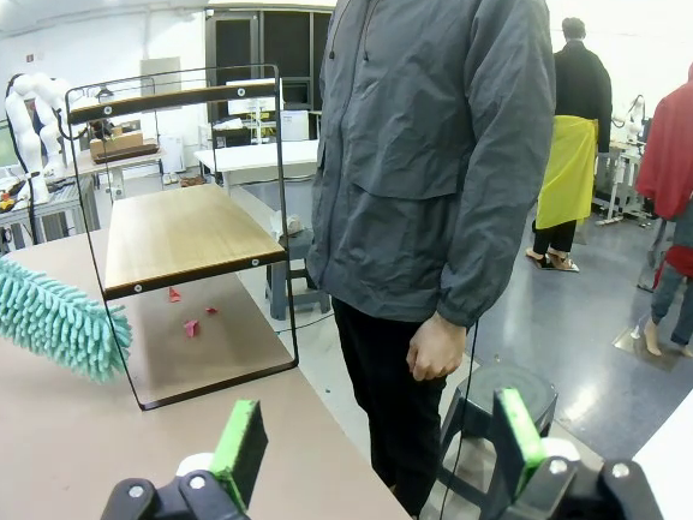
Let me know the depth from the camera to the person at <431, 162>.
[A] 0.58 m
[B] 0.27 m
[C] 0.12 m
A
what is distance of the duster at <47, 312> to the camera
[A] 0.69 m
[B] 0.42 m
B
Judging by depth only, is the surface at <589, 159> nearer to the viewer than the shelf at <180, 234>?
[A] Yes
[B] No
B
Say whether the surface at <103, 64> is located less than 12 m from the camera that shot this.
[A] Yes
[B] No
A
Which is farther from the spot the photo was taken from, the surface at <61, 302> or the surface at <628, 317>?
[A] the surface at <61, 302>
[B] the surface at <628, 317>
B
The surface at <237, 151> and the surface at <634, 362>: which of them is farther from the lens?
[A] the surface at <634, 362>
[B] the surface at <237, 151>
B
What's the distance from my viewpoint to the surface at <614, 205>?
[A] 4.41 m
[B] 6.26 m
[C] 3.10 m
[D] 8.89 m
A
